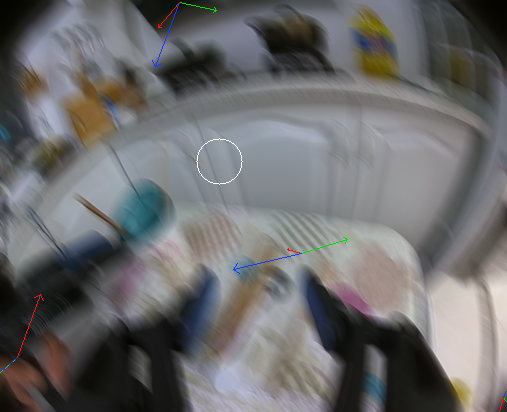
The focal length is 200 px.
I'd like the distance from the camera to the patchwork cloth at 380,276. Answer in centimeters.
Approximately 26.8 centimetres.
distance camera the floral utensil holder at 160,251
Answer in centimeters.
Roughly 29.1 centimetres from the viewpoint.
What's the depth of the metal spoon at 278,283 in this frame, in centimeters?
Roughly 28.5 centimetres.
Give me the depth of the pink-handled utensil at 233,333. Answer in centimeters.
The pink-handled utensil at 233,333 sits about 24.5 centimetres away.
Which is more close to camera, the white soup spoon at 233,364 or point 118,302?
It's the white soup spoon at 233,364.
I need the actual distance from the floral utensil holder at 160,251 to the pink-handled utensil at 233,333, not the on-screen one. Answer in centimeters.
Just about 17.2 centimetres.
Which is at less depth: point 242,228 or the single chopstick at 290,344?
The single chopstick at 290,344 sits closer.
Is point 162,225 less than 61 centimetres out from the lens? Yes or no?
Yes
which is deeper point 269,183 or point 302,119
The farther one is point 269,183.
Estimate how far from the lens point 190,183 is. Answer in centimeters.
68.2 centimetres or so.
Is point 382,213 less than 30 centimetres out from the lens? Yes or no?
No
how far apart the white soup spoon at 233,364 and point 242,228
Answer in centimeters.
25.9 centimetres or so.
